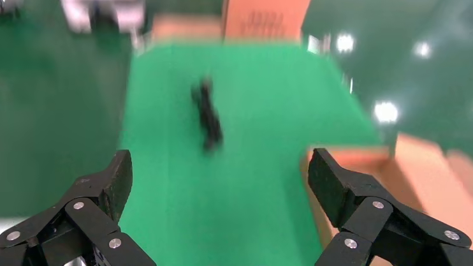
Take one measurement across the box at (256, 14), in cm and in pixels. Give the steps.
Actual size: about 35.4 cm
Opposite edges: (223, 14), (305, 14)
Size in the image = 305 - 223 = 82 px
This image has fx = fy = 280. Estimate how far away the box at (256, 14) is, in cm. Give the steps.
Distance from the camera = focal length * actual size / size in the image = 280 * 35.4 / 82 = 120.9 cm
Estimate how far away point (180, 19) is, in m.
2.001
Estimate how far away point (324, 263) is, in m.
0.075
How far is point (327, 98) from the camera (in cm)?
71.6
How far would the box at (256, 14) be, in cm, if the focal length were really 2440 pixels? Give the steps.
Distance from the camera = focal length * actual size / size in the image = 2440 * 35.4 / 82 = 1053.4 cm
